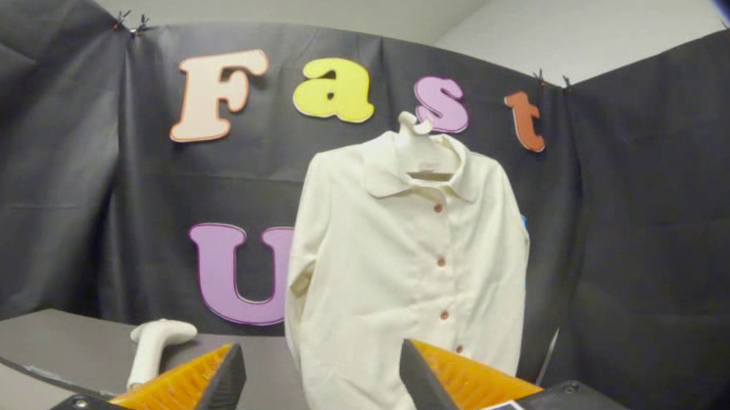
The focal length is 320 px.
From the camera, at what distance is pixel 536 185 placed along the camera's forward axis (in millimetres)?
1175

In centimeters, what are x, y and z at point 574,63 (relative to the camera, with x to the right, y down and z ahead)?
(111.7, -83.1, 124.1)

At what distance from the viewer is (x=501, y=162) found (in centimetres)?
112.3

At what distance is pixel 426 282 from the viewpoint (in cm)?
55.7

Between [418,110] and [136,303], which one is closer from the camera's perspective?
[136,303]

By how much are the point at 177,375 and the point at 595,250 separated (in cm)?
148.5

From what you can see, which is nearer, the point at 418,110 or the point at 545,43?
the point at 418,110

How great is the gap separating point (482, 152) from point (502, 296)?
27.01 inches

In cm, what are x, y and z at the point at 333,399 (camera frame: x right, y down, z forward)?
(-4.1, 37.2, 44.1)

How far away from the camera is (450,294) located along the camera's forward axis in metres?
0.554

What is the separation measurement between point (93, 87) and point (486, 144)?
1.316m

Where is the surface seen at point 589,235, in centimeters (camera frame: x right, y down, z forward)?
(99.1, 14.3, 115.4)

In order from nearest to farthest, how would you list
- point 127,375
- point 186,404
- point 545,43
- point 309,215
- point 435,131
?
point 186,404 → point 127,375 → point 309,215 → point 435,131 → point 545,43

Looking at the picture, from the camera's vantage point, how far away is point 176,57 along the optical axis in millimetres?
814

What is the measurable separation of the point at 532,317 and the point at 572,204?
571mm

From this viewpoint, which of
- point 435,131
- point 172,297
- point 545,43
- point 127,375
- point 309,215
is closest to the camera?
point 127,375

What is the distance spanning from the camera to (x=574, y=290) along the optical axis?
3.822ft

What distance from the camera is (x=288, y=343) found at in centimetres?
49.4

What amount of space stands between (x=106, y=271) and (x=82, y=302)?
125 millimetres

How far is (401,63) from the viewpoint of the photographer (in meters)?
1.067

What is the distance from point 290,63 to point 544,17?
163.2 centimetres

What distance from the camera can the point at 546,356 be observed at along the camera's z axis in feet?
3.691

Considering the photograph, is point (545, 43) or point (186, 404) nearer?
point (186, 404)
